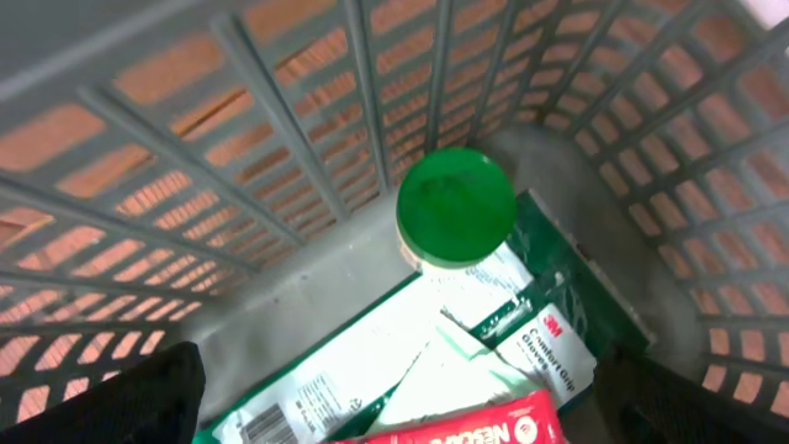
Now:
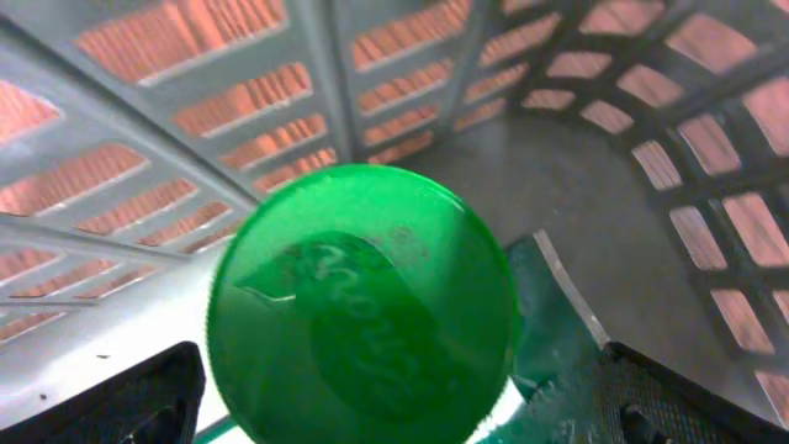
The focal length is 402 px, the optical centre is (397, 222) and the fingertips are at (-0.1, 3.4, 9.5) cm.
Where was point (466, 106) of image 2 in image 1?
[488, 106]
